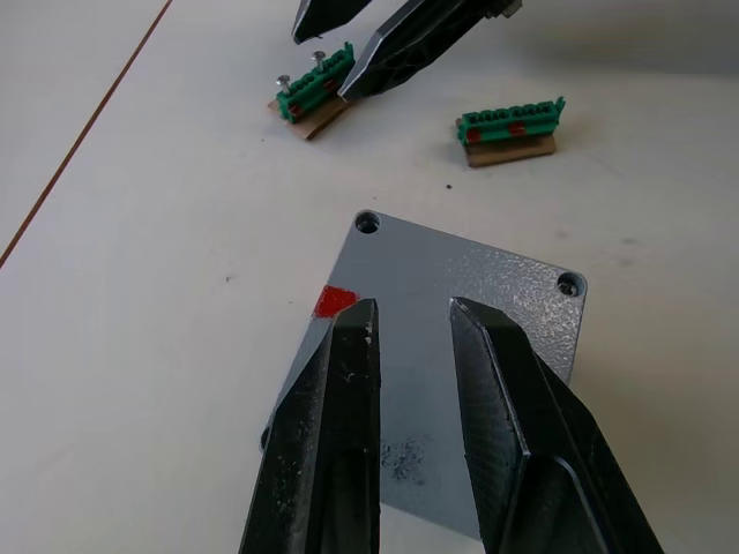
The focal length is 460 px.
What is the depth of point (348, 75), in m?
0.227
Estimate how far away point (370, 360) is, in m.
0.071
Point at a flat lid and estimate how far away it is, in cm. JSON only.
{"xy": [463, 261], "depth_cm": 13.5}
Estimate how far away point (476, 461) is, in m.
0.076
